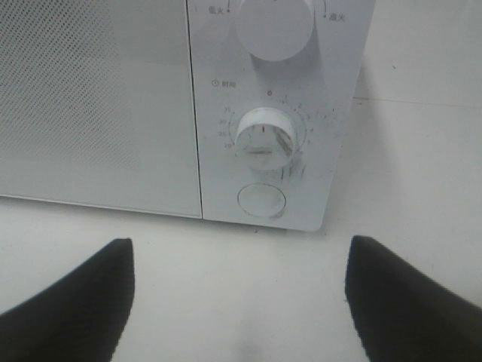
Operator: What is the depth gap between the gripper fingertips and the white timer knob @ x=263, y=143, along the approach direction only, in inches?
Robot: ~4.4 in
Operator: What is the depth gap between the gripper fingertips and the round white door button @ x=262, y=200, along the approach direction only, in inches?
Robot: ~5.9 in
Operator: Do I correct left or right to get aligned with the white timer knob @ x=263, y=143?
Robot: right
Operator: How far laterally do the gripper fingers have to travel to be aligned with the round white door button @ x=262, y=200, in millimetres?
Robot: right by 19 mm
